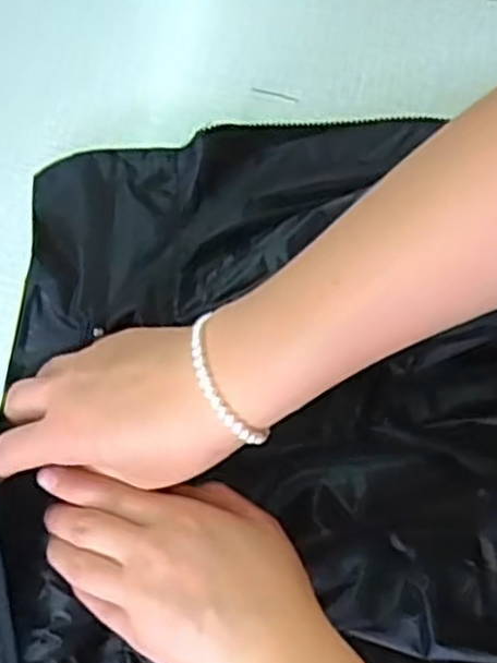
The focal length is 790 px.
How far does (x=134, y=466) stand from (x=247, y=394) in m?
0.065

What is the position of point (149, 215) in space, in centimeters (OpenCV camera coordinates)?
(-5.8, -6.6, 46.2)

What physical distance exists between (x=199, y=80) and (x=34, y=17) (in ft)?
0.399

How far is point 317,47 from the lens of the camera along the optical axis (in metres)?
0.536

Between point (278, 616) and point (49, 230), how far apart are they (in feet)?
0.829

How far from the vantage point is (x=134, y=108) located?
51.3 centimetres

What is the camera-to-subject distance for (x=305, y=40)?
0.539 m

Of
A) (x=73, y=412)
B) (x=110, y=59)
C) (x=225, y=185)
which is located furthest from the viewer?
(x=110, y=59)

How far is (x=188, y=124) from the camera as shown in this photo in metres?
0.512

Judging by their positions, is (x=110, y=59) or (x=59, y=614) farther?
(x=110, y=59)

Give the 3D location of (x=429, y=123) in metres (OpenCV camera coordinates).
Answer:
(0.111, -0.127, 0.503)

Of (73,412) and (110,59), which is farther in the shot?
(110,59)

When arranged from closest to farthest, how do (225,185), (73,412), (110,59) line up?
(73,412) → (225,185) → (110,59)

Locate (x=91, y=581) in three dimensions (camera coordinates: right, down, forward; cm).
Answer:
(-7.1, 11.3, 34.3)

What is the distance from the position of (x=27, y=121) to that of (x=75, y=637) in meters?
0.323

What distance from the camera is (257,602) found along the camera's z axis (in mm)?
321

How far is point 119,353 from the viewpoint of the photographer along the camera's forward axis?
340 millimetres

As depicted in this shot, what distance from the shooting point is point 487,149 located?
28.7 centimetres

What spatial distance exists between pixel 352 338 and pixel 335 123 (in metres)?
0.240

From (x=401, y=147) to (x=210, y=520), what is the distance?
26.2 cm

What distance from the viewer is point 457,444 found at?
42.2 centimetres

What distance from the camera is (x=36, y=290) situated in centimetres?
42.3
